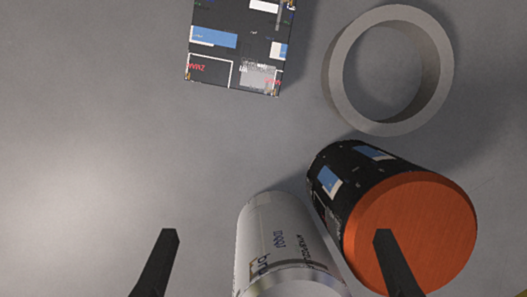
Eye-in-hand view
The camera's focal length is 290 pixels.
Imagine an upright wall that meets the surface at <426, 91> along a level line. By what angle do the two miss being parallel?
0 deg
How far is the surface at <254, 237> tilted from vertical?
0 deg
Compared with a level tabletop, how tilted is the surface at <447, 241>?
0 deg
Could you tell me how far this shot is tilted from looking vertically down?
12 deg
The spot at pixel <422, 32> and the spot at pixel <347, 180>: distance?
5 in
